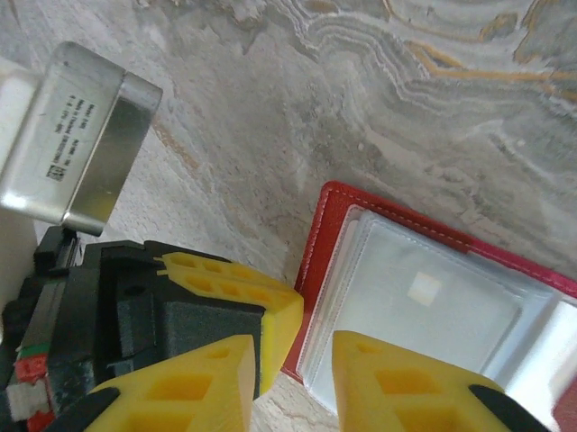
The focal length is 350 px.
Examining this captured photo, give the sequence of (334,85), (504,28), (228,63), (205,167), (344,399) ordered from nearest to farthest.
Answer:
(344,399)
(504,28)
(334,85)
(228,63)
(205,167)

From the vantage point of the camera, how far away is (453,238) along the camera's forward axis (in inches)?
4.76

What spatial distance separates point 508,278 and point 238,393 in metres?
0.09

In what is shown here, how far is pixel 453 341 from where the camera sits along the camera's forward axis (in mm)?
123

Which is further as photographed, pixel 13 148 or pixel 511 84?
pixel 511 84

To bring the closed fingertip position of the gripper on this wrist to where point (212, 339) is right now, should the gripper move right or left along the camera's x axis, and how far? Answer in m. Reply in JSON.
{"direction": "left", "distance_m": 0.026}

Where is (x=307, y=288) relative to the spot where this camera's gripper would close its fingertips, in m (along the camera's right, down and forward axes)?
(0.007, -0.003, 0.067)

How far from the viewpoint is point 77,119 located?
81 millimetres

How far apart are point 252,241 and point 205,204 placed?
3.9 cm

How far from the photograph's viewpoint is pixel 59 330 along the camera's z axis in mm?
82

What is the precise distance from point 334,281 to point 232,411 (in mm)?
89

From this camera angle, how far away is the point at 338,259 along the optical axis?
145mm

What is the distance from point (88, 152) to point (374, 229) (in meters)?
0.09

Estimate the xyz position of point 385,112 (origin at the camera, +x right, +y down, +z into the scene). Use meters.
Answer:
(0.035, -0.039, 0.130)

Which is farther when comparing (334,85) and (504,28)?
(334,85)

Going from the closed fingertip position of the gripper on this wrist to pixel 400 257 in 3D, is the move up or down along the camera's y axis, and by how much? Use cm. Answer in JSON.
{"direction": "up", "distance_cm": 2.1}

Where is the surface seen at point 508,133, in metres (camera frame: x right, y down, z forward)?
(0.068, -0.026, 0.108)

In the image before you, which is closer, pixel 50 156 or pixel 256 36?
pixel 50 156

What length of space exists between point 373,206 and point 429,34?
6.1 cm

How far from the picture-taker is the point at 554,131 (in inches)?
4.00

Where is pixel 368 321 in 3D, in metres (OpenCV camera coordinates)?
(0.032, 0.042, 0.141)

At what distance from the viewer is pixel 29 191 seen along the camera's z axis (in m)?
0.08

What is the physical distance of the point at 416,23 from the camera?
11.7 centimetres

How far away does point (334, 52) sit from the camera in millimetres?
137

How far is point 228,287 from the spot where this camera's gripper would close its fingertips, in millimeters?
48

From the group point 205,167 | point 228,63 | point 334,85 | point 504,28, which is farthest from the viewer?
point 205,167

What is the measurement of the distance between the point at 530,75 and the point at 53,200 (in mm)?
134
